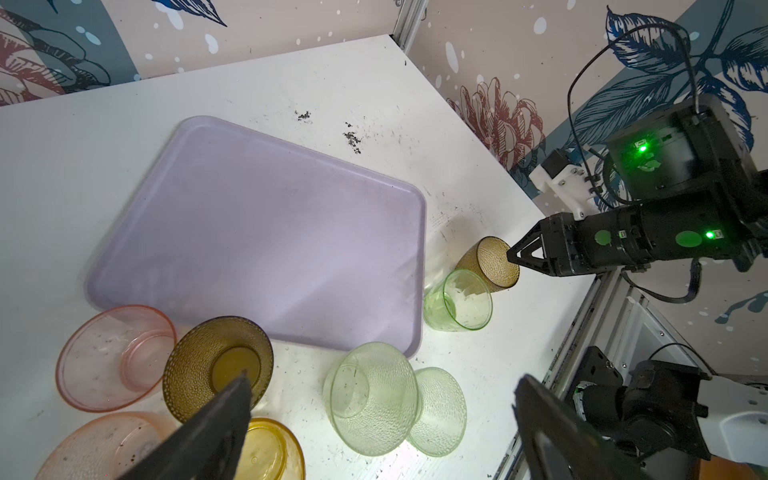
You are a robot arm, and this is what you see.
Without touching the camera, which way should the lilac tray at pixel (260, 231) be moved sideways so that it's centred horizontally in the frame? right
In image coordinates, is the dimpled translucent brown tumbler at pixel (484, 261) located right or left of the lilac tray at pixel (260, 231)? right
